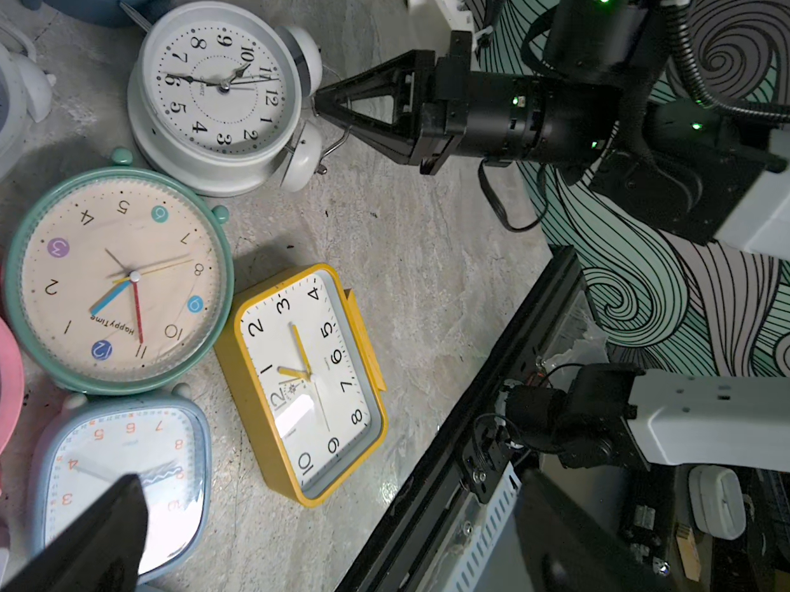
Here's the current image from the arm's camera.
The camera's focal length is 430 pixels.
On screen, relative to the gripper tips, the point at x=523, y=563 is lower.
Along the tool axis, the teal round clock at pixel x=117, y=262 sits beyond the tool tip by 16 centimeters.
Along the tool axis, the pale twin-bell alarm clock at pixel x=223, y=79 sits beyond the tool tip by 25 centimeters.
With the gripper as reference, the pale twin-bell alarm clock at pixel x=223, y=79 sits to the left.
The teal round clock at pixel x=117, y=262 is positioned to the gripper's left.
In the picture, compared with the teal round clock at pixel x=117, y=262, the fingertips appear lower.
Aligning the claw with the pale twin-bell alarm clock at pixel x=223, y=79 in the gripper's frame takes 8 centimeters to the left and 5 centimeters up.
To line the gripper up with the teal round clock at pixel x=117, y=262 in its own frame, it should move 13 centimeters to the left and 4 centimeters down.
